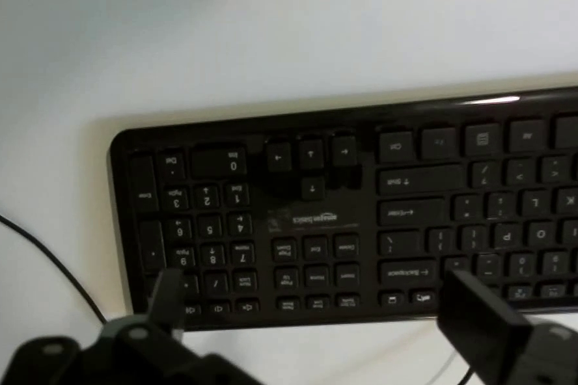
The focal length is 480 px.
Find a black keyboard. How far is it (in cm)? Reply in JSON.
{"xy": [315, 212], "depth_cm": 29.1}
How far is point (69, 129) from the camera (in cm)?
30.3
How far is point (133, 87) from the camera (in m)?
0.291
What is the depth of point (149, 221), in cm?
30.1
